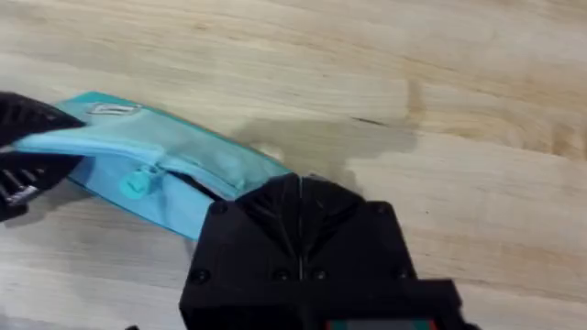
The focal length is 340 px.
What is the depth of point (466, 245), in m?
0.318
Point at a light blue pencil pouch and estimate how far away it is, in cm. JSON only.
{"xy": [161, 166], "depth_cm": 20.8}
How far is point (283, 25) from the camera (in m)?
0.309
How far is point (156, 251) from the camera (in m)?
0.302
